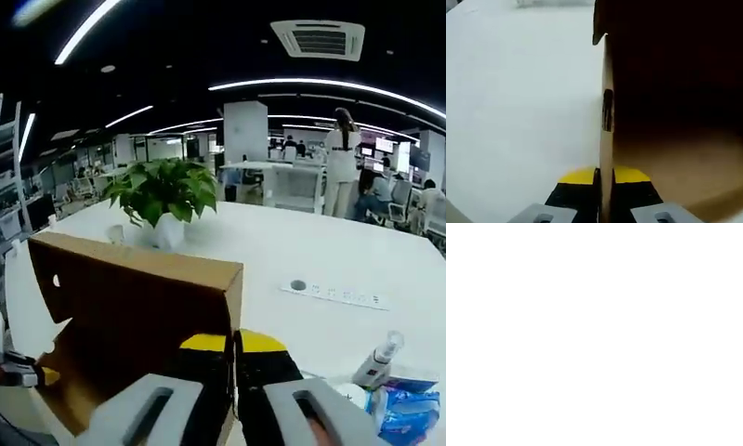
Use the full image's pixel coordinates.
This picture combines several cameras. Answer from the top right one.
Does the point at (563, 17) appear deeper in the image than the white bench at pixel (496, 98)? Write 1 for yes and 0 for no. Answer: 1
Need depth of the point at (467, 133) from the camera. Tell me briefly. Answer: About 172 millimeters from the camera.
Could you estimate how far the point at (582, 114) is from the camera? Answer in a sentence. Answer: It's 190 millimeters away.
